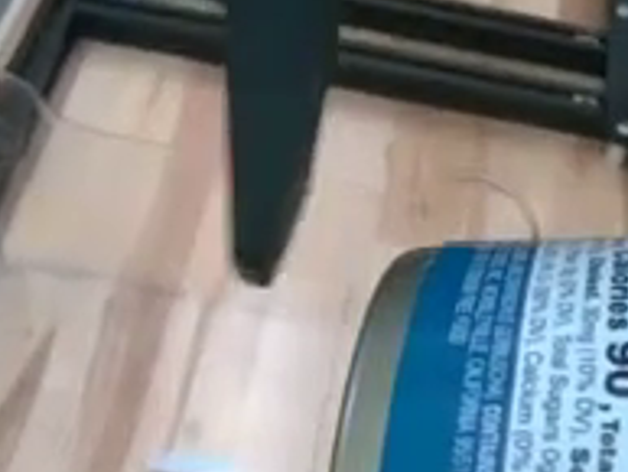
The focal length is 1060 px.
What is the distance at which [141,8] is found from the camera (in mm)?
633

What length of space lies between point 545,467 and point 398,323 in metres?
0.022

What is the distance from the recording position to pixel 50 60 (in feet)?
1.982

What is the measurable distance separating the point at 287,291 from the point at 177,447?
0.101 meters

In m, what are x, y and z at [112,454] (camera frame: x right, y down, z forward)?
(-0.085, 0.094, 0.459)

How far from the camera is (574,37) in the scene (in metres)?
0.650

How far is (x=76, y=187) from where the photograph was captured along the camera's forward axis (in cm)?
55.8

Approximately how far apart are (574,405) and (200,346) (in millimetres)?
419

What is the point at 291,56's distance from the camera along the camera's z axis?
129 millimetres

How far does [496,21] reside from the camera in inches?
25.79

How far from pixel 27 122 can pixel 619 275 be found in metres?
0.513

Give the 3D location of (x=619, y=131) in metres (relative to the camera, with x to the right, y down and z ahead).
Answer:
(0.175, -0.059, 0.596)

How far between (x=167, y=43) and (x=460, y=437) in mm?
560

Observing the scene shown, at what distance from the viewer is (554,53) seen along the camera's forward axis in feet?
2.114

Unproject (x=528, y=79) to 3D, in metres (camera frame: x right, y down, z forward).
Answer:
(0.128, -0.091, 0.627)

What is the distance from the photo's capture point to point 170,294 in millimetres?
519

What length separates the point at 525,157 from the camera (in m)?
0.601
